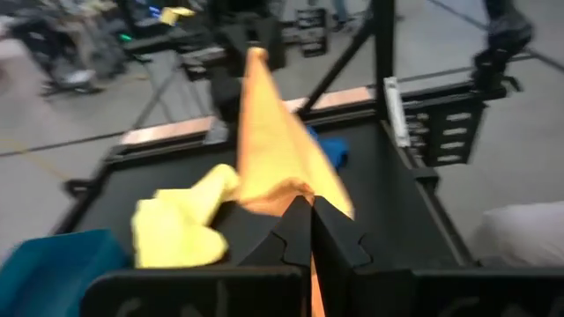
Comparing how far point column 90, row 14 and point column 55, row 158 are from the camera, the farther is point column 90, row 14.
In camera coordinates, point column 41, row 239 has a depth of 0.50 m.
The difference in camera distance, point column 2, row 206 minus point column 154, row 45, is 1.09 m.
